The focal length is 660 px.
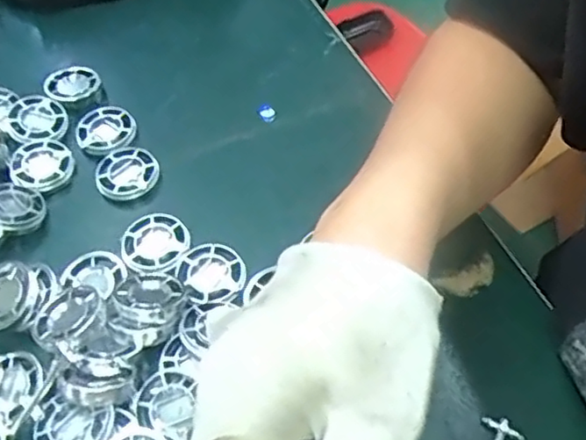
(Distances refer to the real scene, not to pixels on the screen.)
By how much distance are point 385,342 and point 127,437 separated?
14.8cm

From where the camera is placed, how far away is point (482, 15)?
0.39 metres

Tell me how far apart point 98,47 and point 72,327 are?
0.26m

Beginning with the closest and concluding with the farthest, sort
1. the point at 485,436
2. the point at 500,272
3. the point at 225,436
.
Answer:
1. the point at 225,436
2. the point at 485,436
3. the point at 500,272

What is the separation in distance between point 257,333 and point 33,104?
0.30 metres

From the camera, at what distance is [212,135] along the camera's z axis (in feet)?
1.44

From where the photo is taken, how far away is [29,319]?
1.132ft

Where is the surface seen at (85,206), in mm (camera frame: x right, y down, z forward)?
(-129, -8, 404)

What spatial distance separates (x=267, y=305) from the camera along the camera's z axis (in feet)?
0.80

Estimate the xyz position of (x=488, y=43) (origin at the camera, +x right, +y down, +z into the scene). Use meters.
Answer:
(0.111, -0.101, 0.385)

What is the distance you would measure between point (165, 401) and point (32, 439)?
2.56 inches

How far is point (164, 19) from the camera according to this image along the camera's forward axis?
0.52m

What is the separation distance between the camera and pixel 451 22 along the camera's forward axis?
406 millimetres

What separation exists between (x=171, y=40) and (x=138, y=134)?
0.10 meters

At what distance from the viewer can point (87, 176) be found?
42.1 cm

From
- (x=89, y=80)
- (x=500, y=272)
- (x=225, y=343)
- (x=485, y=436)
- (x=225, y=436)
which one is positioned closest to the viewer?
(x=225, y=436)

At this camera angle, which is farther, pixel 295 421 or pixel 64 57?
pixel 64 57

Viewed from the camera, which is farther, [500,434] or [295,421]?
[500,434]

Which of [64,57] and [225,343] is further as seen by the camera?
[64,57]

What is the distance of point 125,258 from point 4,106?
0.16 m

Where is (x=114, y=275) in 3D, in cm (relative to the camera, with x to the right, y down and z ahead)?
(-10.0, 3.1, 36.6)

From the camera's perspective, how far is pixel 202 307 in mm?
348

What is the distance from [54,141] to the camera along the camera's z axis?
0.43 meters
